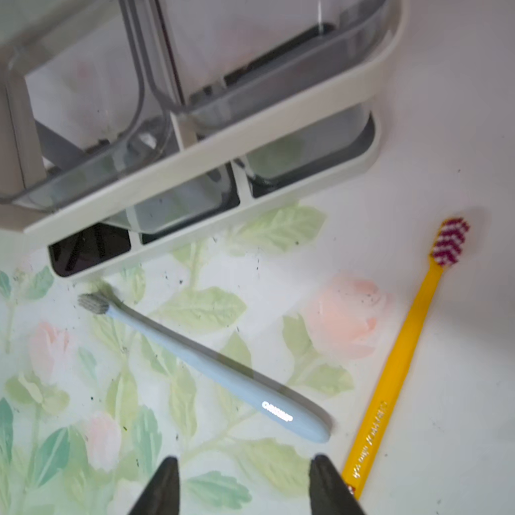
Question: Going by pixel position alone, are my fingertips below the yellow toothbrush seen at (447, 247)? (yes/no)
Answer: Yes

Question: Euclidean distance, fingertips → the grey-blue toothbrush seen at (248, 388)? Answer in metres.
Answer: 0.117 metres

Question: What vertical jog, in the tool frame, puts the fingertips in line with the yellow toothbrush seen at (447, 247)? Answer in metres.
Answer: Up by 0.026 metres

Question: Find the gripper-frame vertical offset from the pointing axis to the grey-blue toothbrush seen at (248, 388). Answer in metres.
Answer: Down by 0.064 metres

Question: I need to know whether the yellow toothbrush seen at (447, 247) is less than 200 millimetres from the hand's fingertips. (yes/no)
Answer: Yes

